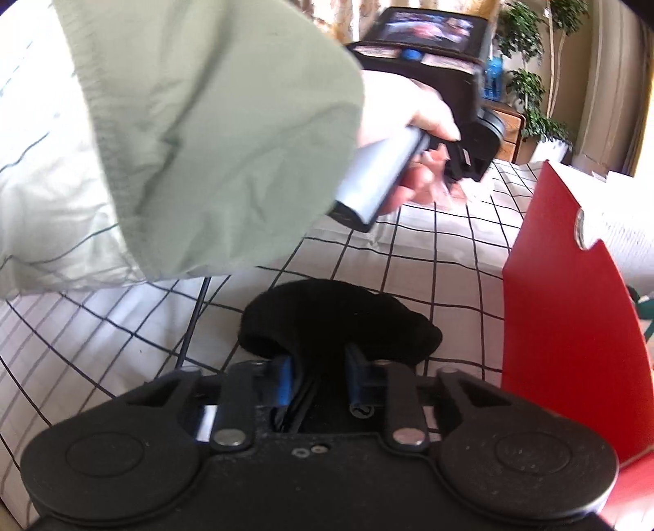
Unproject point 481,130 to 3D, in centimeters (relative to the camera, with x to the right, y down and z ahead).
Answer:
(11.3, -10.5, 17.6)

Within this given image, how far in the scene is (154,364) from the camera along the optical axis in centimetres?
17.1

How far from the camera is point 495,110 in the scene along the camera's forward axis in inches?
44.99

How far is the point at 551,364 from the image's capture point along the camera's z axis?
0.109m

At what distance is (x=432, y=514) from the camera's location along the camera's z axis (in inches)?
1.39

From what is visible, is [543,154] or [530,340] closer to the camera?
[530,340]

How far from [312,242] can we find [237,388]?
197 mm

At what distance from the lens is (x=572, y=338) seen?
9.6cm

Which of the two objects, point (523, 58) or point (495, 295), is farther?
point (523, 58)

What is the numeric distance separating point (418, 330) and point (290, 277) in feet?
0.341

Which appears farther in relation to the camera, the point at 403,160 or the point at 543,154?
the point at 543,154

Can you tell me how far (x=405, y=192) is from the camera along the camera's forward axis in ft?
0.557

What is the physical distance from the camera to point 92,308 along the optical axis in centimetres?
20.5

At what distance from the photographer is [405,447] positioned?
52 mm

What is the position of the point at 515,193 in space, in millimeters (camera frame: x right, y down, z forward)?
(273, -120, 355)

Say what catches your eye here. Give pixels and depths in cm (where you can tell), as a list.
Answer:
- red box wall [572, 326]: 9.9 cm
- pale green sleeve [213, 135]

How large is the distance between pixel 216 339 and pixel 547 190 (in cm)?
24.4
